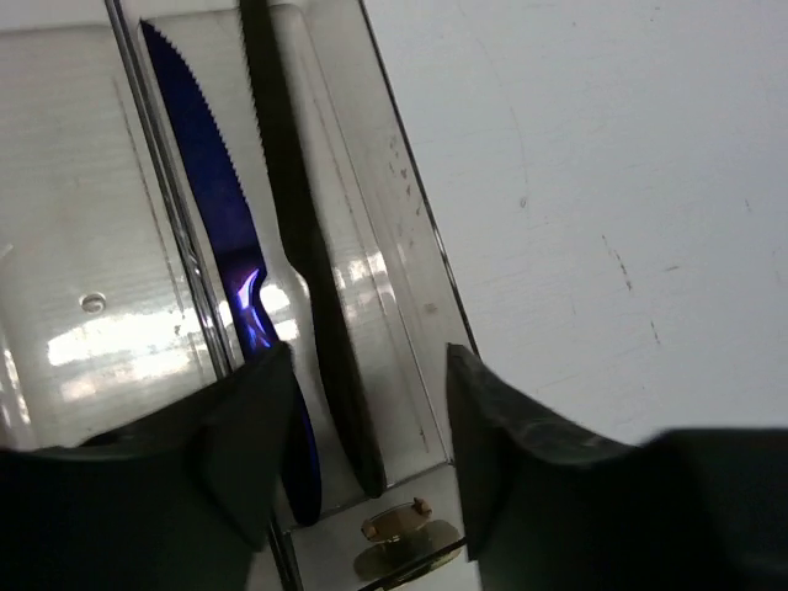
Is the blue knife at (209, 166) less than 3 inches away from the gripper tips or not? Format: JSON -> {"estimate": false}
